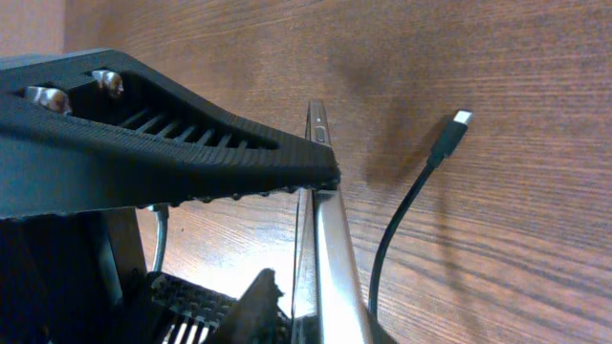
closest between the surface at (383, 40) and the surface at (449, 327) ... surface at (449, 327)
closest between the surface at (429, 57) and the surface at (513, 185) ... surface at (513, 185)
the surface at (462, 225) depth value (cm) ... 16
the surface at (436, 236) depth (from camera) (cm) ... 17
